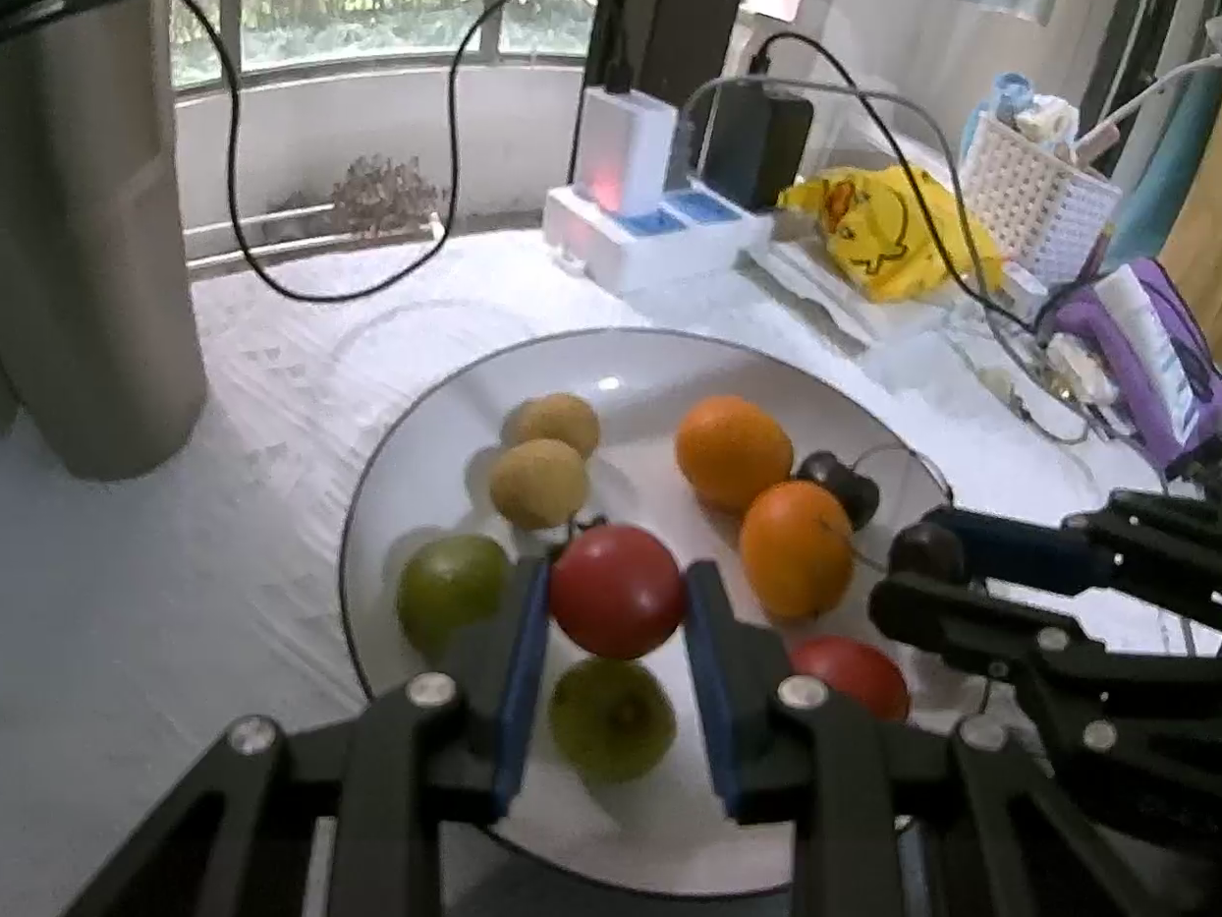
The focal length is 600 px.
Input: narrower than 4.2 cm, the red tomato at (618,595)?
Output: yes
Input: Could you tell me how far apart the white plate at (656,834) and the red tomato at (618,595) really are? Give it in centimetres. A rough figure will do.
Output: 6 cm
